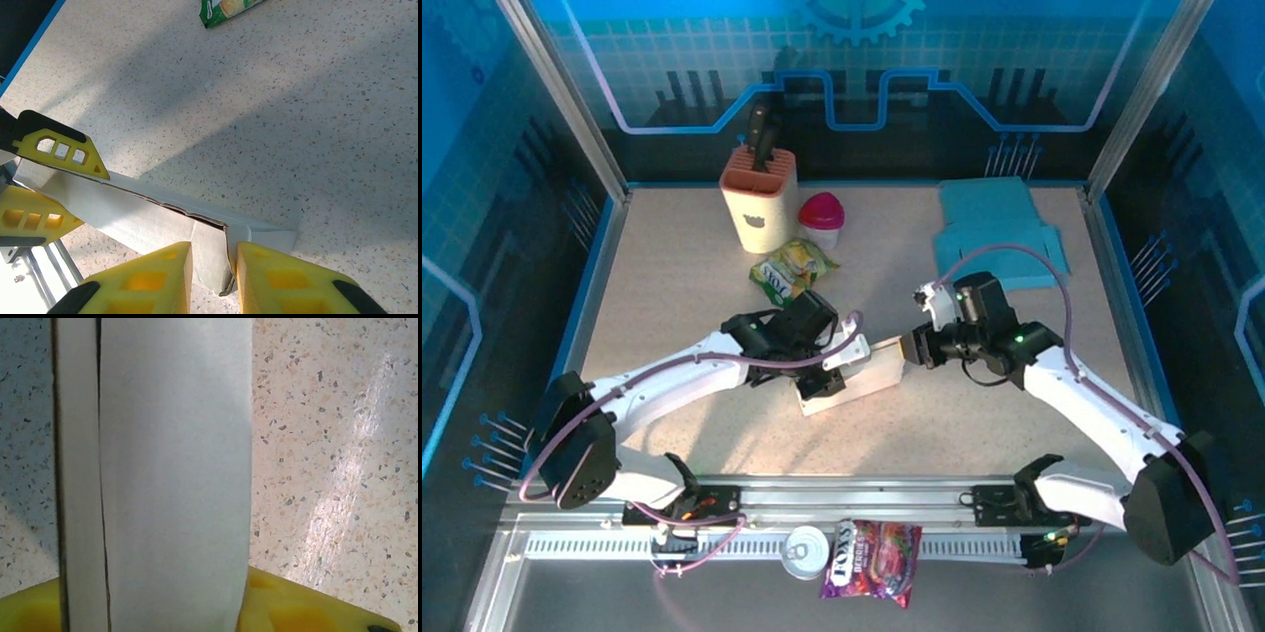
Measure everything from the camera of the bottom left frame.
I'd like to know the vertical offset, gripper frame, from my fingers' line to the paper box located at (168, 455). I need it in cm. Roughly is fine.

Looks like 4 centimeters up.

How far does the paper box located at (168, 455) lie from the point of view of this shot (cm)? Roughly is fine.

7 centimeters.

